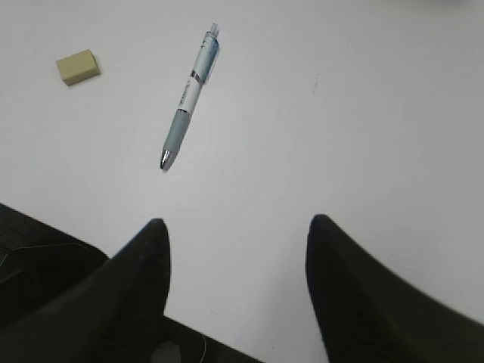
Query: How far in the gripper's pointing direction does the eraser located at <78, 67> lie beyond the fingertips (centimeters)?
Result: 24.0
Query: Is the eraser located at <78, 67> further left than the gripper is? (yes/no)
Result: Yes
